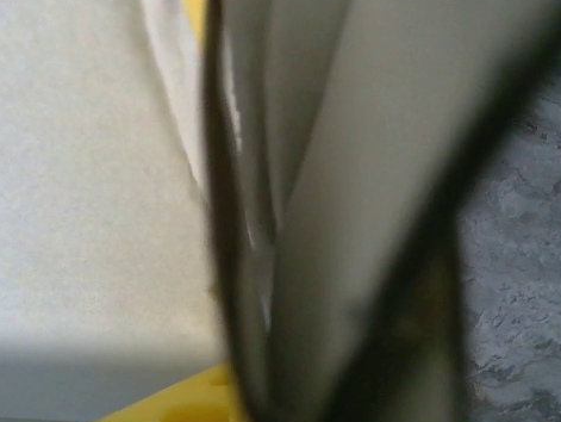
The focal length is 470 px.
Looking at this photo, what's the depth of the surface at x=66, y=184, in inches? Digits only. 9.6
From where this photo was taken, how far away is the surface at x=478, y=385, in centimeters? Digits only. 25.4
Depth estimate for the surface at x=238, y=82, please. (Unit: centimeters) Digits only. 23.4
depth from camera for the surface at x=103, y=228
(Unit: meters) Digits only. 0.242
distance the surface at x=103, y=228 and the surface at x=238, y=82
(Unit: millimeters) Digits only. 104
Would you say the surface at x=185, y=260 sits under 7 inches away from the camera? no
